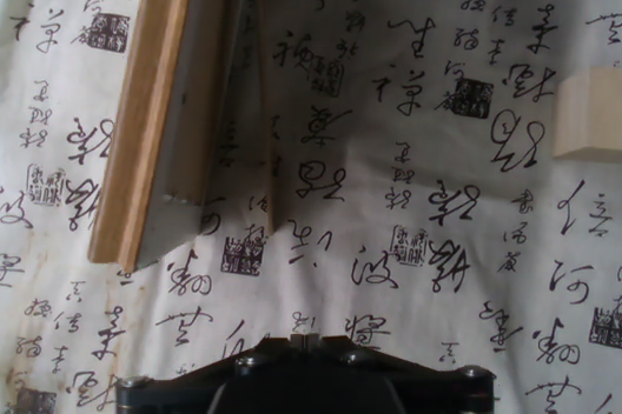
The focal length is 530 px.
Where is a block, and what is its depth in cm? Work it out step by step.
Position in the image: (613, 104)
Endpoints: (609, 161), (615, 68)
Apparent size = √((615 − 609)² + (161 − 68)²) = 93 px
Real size ≈ 6.9 cm
Depth = focal length × real size / apparent size = 530 × 6.9 / 93 = 39.3 cm
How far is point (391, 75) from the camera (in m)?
0.441
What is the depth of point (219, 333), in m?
0.427
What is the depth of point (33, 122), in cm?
42.7
